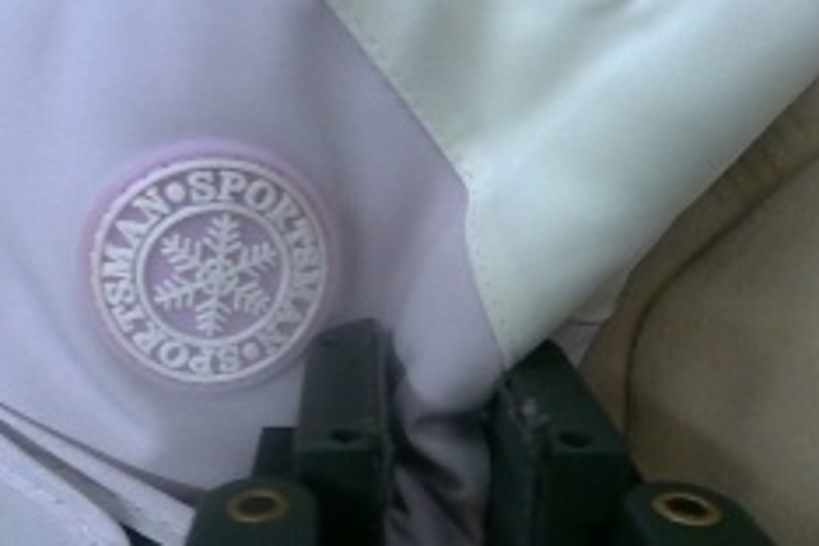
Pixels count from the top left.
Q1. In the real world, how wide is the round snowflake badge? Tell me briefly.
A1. Somewhere near 0.027 meters.

